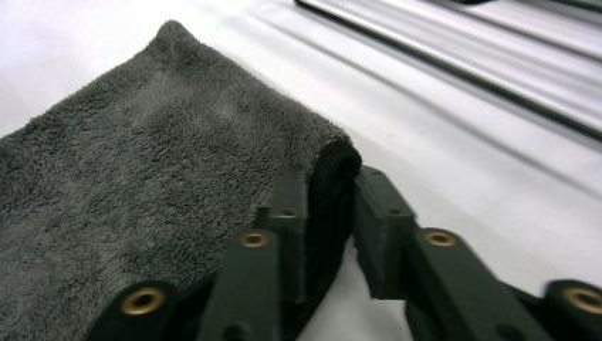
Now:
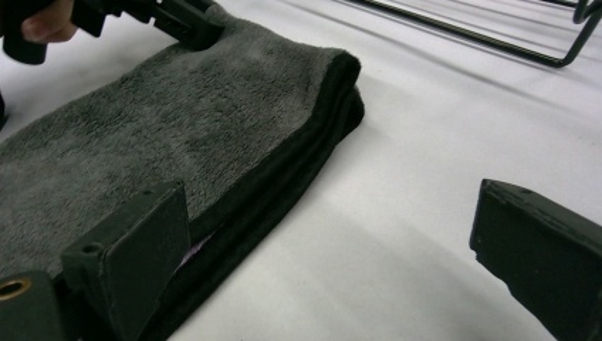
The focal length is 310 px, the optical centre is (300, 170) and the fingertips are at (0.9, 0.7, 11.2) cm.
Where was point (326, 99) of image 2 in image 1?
[319, 208]
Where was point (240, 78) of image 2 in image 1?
[204, 149]
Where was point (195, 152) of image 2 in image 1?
[134, 276]
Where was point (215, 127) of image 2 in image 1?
[165, 234]
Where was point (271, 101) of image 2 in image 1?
[248, 194]
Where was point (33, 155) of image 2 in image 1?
out of view
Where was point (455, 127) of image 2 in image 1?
[498, 235]
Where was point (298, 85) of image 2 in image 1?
[284, 173]
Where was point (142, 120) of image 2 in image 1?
[64, 203]
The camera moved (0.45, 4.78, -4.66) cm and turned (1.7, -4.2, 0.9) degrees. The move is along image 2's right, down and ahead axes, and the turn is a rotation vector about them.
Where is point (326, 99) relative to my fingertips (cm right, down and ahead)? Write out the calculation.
Same point in image 1: (319, 208)
Lens distortion: small
Without the rotation = (319, 208) rotated by (-1.7, 4.2, -0.9) degrees = (343, 217)
Parallax in y = 217 − 99 = 118 px
Pixels from centre = 217 − 170 = 47 px
Depth = (focal length × move down − pixels from centre × move ahead) / parallax = (310 × 4.78 − 47 × (-4.66)) / 118 = (1481.8 − (-219.02)) / 118 = 1700.82 / 118 = 14.4 cm
Right of the camera = (x − centre x) × depth / focal length = (326 − 300) × 14.4 / 310 = 1.2 cm
Down from the camera = (y − centre y) × depth / focal length = (99 − 170) × 14.4 / 310 = -3.3 cm
Offset = (right, down, depth) − fingertips = (1.2, -3.3, 14.4) − (0.9, 0.7, 11.2) = (0.3, -4.0, 3.2) cm
Would closing now pinch that exact spot? no
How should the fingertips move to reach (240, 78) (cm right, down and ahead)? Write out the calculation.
Same point in image 1: (204, 149)
Lens distortion: small
Without the rotation = (204, 149) rotated by (-1.7, 4.2, -0.9) degrees = (228, 160)
Parallax in y = 160 − 78 = 82 px
Pixels from centre = 160 − 170 = -10 px
Depth = (focal length × move down − pixels from centre × move ahead) / parallax = (310 × 4.78 − (-10) × (-4.66)) / 82 = (1481.8 − 46.6) / 82 = 1435.2 / 82 = 17.5 cm
Right of the camera = (x − centre x) × depth / focal length = (240 − 300) × 17.5 / 310 = -3.4 cm
Down from the camera = (y − centre y) × depth / focal length = (78 − 170) × 17.5 / 310 = -5.2 cm
Offset = (right, down, depth) − fingertips = (-3.4, -5.2, 17.5) − (0.9, 0.7, 11.2) = (-4.3, -5.9, 6.3) cm
Would closing now pinch that exact spot? no
